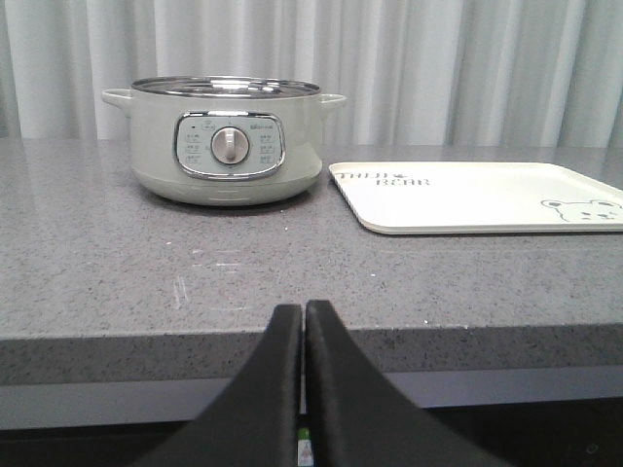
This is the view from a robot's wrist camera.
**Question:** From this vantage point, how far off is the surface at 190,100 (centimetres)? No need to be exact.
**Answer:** I'd estimate 51 centimetres.

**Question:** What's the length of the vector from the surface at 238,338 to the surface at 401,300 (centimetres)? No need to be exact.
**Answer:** Around 14 centimetres, point to point.

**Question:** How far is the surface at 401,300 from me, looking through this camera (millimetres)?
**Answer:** It's about 390 millimetres away.

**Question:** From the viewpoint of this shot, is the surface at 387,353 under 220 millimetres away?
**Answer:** Nope.

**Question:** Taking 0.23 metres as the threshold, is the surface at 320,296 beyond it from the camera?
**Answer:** Yep.

